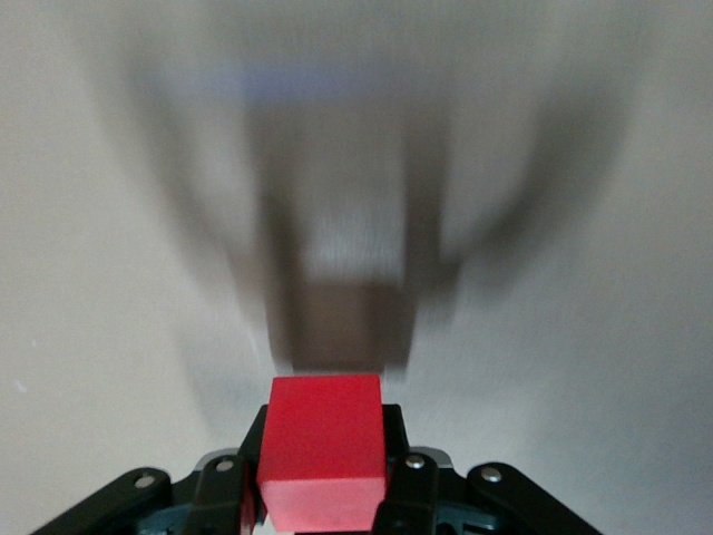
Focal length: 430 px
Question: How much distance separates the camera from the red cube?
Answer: 12.2 centimetres.

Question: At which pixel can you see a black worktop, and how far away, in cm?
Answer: No black worktop in view, so I can't say.

